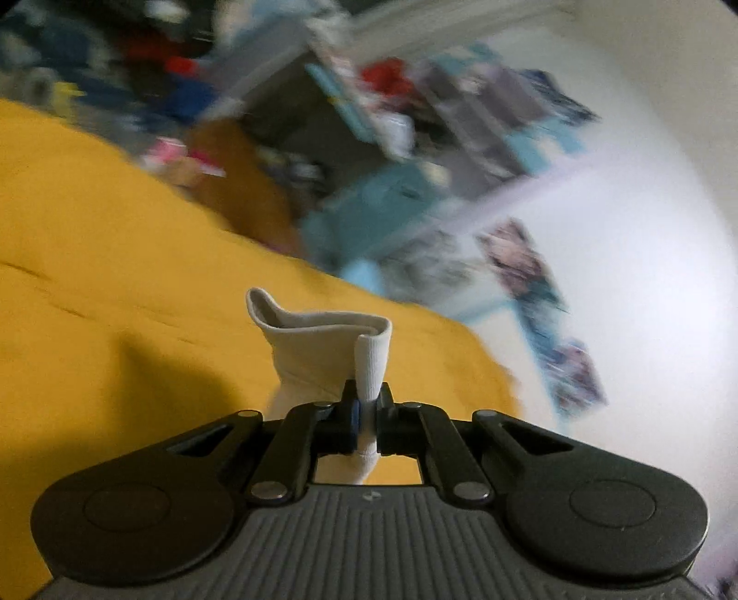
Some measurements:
Operator: Camera-to-point (599,394) range?
Options: 1.73 m | 3.61 m | 0.40 m | 0.83 m
Robot: 1.73 m
Operator: Is point (567,204) further away from the camera than point (231,62)?
Options: Yes | No
Robot: Yes
Operator: Is point (595,309) less than 0.8 m out from the lens?
Options: Yes | No
Robot: No
Operator: depth of point (460,194)
Options: 2.16 m | 4.72 m | 10.30 m | 0.99 m
Robot: 2.16 m
Operator: I'd like the distance from the camera to point (499,90).
Options: 2.06 m | 1.31 m
Robot: 2.06 m
Operator: 0.97 m — is point (344,171) closer than that to the camera?
Options: No | Yes
Robot: No
